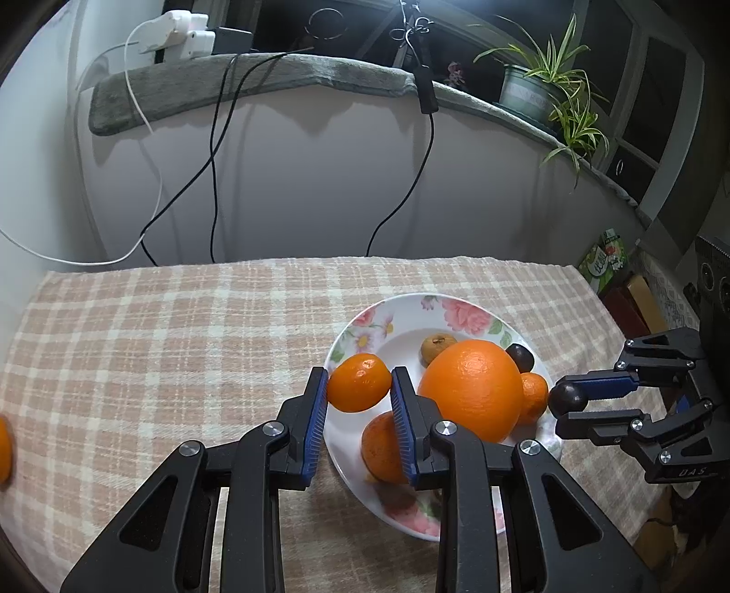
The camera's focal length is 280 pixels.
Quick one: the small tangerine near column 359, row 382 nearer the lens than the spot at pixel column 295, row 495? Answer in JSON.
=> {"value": true}
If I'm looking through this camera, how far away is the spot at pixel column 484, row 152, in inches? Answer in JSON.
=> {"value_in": 14.7}
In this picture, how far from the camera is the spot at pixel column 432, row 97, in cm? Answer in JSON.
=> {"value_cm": 27.0}
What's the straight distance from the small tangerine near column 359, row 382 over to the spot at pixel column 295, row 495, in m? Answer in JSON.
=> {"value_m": 0.089}
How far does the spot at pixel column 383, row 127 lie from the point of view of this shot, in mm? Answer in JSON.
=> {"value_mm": 324}
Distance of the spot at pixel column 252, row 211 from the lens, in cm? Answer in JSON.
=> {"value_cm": 37.4}
